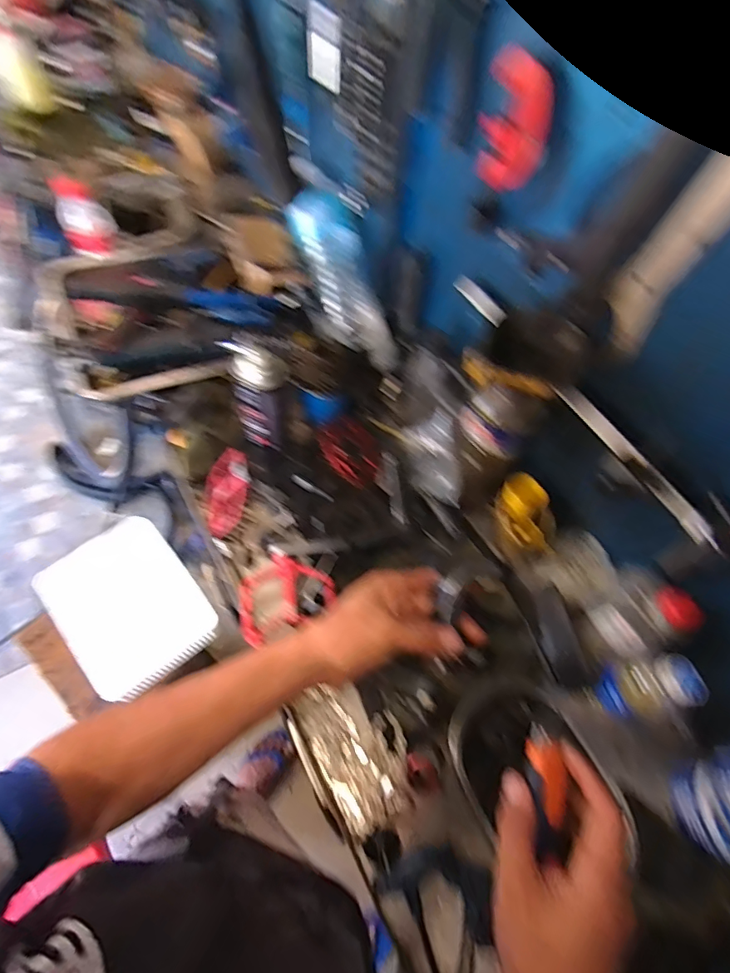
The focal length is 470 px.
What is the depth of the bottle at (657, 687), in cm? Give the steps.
Opposite edges: (593, 701), (701, 677)
Actual size ≈ 12.0 cm
Size in the image = √((701 - 593)² + (701 - 677)²) = 111 px
Distance from the camera = focal length · actual size / size in the image = 470 · 12.0 / 111 = 50.8 cm
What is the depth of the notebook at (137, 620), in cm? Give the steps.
Opposite edges: (84, 542), (170, 674)
Actual size ≈ 35.0 cm
Size in the image = √((170 - 84)² + (674 - 542)²) = 158 px
Distance from the camera = focal length · actual size / size in the image = 470 · 35.0 / 158 = 104.1 cm
